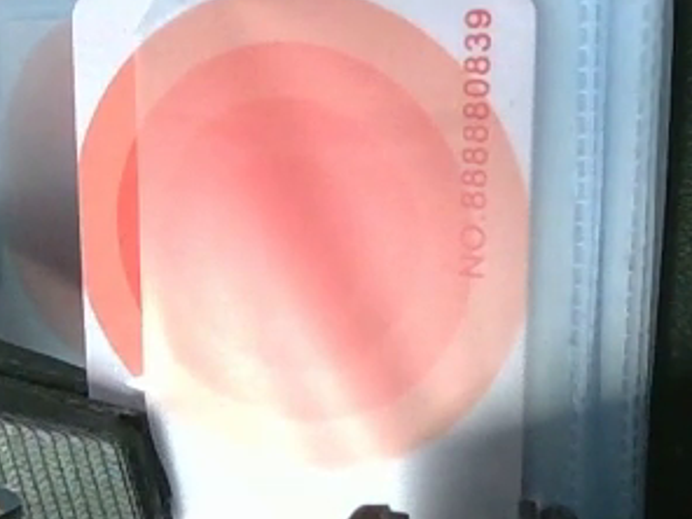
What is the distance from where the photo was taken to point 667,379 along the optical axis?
8.4 centimetres

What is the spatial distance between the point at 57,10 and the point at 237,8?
0.222ft

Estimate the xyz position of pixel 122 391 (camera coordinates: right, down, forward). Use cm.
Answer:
(-2.7, 1.6, 11.5)

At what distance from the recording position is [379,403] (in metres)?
0.10

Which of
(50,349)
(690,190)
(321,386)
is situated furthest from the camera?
(50,349)

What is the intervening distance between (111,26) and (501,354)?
0.06 metres

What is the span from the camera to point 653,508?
0.283ft

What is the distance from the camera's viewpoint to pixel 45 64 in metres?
0.16

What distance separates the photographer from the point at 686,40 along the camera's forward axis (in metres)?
0.08

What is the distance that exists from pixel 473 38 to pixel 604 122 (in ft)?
0.05

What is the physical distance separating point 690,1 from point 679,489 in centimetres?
4.6

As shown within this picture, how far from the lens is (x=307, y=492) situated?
0.341 ft

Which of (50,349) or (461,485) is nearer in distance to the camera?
(461,485)

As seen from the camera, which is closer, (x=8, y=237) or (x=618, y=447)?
(x=618, y=447)

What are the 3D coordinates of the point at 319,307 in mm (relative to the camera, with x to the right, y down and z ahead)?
(-3, 5, 98)

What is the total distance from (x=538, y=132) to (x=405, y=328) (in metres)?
0.02

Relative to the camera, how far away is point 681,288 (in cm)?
8.2

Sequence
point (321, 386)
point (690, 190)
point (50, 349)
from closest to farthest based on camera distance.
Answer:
point (690, 190) → point (321, 386) → point (50, 349)

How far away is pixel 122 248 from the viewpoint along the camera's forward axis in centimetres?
10.9

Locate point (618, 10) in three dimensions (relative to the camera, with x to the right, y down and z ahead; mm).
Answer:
(25, -22, 80)

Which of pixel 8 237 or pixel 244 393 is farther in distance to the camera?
pixel 8 237

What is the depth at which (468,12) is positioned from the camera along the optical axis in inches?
3.37
